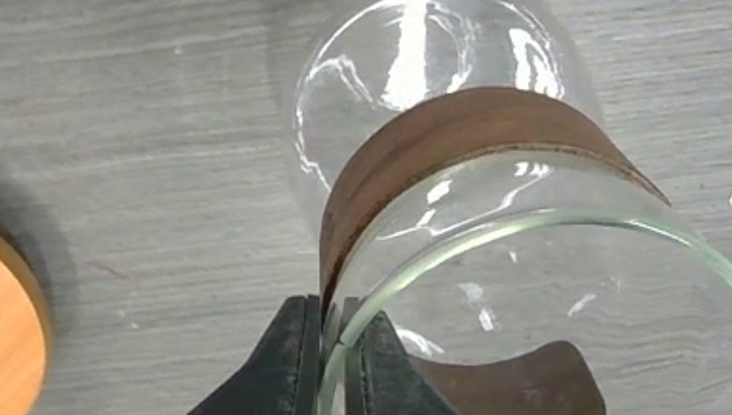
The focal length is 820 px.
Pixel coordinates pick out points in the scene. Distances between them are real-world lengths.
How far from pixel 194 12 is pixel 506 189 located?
14.0 centimetres

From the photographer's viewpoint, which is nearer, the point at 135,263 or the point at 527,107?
the point at 527,107

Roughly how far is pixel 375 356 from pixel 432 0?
167mm

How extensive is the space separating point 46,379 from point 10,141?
92mm

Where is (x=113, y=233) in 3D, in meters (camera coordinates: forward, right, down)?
(0.276, -0.086, 0.009)

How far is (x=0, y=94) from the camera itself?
253mm

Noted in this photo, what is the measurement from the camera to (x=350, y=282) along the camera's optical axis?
14.1cm

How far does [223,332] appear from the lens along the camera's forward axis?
296mm

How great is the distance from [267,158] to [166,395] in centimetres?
10.2

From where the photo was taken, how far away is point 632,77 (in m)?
0.27

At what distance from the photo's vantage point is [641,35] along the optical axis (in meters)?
0.27

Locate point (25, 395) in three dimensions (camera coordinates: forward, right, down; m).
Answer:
(0.270, -0.114, 0.063)

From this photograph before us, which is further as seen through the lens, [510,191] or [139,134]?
[139,134]

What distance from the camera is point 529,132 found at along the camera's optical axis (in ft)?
0.51

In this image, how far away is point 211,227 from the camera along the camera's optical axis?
279 millimetres

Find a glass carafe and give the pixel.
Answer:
(481,155)

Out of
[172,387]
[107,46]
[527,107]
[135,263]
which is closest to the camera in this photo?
[527,107]

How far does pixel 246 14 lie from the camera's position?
0.825 ft
